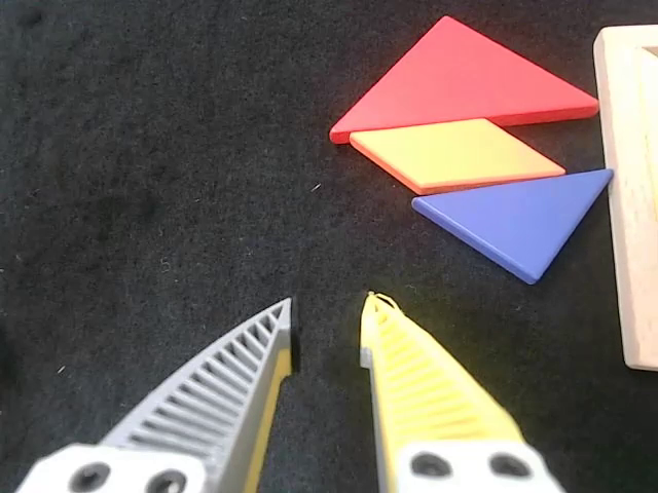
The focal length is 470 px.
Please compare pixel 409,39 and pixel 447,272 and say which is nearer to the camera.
Pixel 447,272
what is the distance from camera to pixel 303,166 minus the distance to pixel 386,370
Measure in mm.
Approximately 71 mm
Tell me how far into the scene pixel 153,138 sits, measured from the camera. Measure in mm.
Approximately 191 mm
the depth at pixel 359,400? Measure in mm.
Approximately 148 mm
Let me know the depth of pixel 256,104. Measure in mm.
Approximately 189 mm
